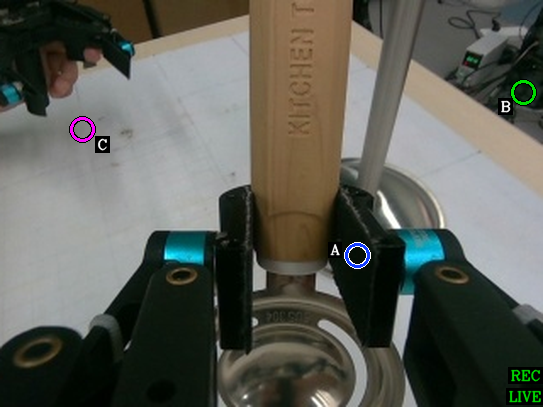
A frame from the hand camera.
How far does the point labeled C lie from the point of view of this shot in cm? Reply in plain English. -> Roughly 45.3cm.
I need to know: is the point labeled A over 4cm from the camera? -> yes
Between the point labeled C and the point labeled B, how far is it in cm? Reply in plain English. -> About 164.1cm, straight-line.
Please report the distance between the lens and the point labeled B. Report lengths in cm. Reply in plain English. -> Roughly 148.7cm from the viewpoint.
